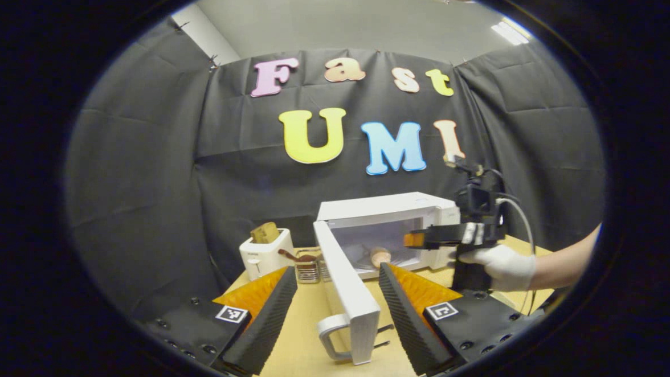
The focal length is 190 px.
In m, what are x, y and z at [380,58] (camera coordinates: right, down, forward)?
(0.319, -1.012, 0.923)

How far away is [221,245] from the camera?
78.9 cm

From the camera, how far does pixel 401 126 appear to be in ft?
3.118

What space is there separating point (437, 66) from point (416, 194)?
128.0cm

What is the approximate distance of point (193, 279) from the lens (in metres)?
0.565

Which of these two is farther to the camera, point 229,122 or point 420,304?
point 229,122

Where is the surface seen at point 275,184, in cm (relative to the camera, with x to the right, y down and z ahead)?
(-29.1, -2.0, 85.7)

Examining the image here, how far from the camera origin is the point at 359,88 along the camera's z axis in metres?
0.920

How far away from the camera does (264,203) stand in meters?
0.846

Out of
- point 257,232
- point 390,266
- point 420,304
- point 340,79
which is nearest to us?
point 420,304

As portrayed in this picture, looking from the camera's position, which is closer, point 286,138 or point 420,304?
point 420,304

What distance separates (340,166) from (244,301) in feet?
2.851

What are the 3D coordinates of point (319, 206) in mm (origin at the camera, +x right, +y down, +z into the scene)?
(-78, 102, 899)

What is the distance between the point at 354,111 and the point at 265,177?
2.036ft

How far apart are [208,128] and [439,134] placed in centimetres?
136.2

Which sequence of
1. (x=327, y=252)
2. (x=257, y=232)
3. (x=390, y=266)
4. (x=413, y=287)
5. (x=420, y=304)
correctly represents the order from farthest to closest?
1. (x=257, y=232)
2. (x=327, y=252)
3. (x=390, y=266)
4. (x=413, y=287)
5. (x=420, y=304)

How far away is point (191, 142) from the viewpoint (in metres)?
0.677

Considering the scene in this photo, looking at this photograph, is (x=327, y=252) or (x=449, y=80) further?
(x=449, y=80)

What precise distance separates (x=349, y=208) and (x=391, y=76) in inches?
40.31

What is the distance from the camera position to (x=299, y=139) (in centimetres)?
87.6

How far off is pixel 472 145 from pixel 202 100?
1.743 metres

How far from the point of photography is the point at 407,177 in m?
0.960

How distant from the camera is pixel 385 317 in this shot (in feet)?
1.090
